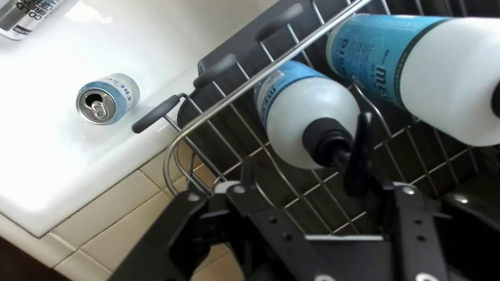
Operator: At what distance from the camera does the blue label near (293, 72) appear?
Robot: 22.2 centimetres
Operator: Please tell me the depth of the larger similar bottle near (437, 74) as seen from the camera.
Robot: 15.6 centimetres
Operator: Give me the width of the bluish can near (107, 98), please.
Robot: 6.5 centimetres
